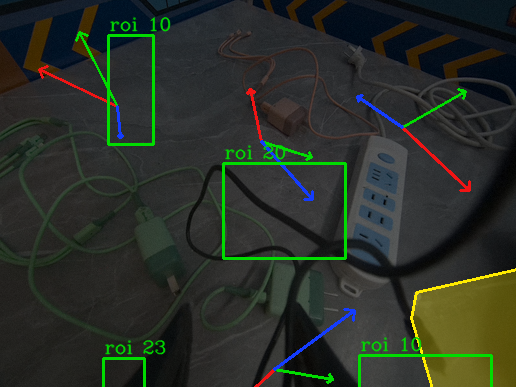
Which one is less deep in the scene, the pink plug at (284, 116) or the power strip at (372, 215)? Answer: the power strip
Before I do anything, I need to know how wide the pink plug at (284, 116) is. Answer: 4.8 centimetres
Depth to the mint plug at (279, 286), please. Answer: 18.6 centimetres
